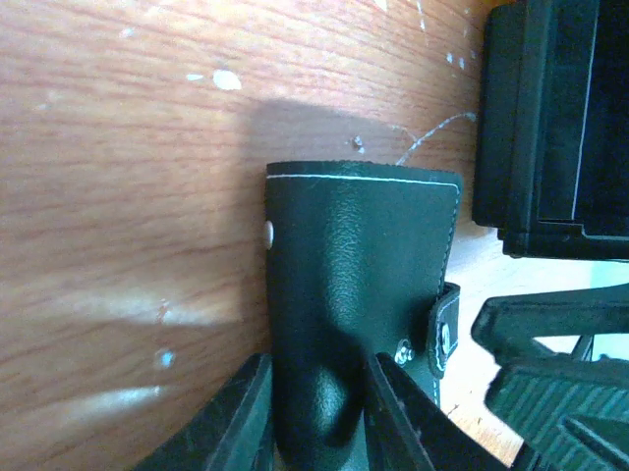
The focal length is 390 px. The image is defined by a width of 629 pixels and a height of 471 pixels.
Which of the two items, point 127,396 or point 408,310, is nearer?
point 127,396

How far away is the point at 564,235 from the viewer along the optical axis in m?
0.14

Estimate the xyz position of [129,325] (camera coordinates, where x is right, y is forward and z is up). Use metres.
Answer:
(-0.030, 0.063, -0.015)

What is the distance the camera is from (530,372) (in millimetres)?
81

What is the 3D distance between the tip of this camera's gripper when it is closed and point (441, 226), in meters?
0.05

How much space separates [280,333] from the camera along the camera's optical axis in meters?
0.08

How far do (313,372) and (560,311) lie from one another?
6.7 centimetres

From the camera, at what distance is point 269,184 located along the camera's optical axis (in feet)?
0.26

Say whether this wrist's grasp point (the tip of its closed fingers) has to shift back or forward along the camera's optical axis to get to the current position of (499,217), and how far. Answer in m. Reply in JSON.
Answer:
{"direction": "forward", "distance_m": 0.070}

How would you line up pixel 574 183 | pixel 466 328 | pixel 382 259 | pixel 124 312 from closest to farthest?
pixel 124 312 → pixel 382 259 → pixel 574 183 → pixel 466 328

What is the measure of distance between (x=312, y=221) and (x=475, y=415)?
18.2cm

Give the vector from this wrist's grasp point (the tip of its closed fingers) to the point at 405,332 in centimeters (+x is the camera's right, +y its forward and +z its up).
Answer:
(2.3, 0.4, 1.0)

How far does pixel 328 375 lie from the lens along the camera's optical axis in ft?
0.25

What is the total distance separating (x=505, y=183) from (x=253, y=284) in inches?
5.03

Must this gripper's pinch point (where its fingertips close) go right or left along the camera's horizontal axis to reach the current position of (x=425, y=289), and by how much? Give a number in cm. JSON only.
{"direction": "right", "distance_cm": 3.0}

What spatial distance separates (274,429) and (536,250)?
0.404 feet

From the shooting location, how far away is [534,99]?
0.483ft

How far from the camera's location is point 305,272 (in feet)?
0.25

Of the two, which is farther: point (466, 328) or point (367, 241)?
point (466, 328)

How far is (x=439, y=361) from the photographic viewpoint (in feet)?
0.35

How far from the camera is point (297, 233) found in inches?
2.92

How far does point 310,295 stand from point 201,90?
43 millimetres

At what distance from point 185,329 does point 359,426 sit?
0.149 feet

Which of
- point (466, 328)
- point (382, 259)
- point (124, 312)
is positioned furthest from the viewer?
point (466, 328)

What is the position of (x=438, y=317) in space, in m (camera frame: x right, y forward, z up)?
(0.035, 0.106, -0.022)

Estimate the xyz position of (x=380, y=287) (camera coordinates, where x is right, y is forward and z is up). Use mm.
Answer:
(16, 87, -12)

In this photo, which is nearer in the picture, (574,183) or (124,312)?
(124,312)
